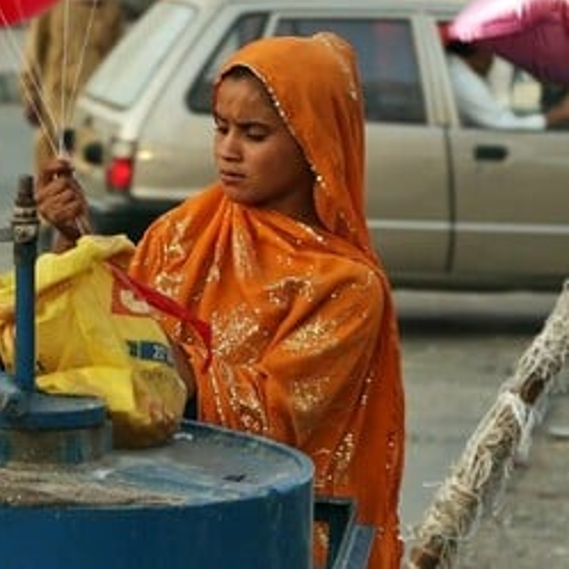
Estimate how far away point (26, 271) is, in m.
3.344
